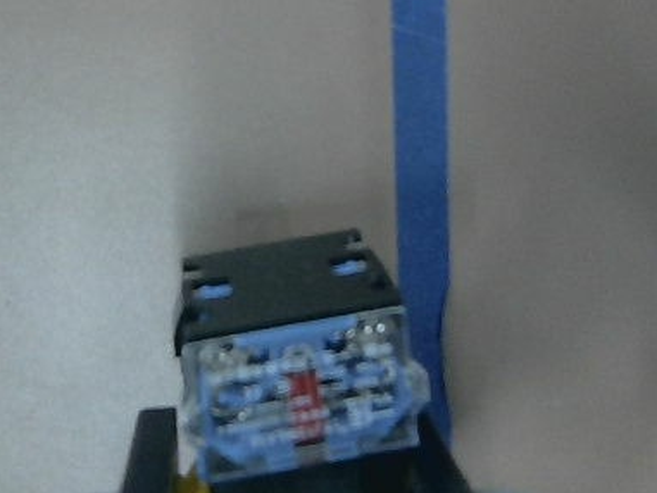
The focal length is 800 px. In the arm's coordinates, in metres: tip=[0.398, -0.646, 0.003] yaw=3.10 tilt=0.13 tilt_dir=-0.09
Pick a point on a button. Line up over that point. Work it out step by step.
Button: at (302, 399)
Where the gripper would land: (282, 456)
Gap right in the picture ≈ 0.006 m
Gap up in the picture ≈ 0.026 m
Picture right, in the arm's axes = (cos(yaw), sin(yaw)) = (cos(3.10), sin(3.10)) = (-0.999, 0.042)
Picture up, in the arm's axes = (-sin(yaw), cos(yaw)) = (-0.042, -0.999)
Move = gap right × picture right + gap up × picture up = 0.006 × (-0.999, 0.042) + 0.026 × (-0.042, -0.999) = (-0.007, -0.026) m
Goal = tip + move = (0.398, -0.646) + (-0.007, -0.026) = (0.391, -0.672) m
Distance to move = √((-0.007)² + (-0.026)²) = 0.027 m
Lined up before moving (within 0.02 m)? 0.027 ≥ 0.02, so no
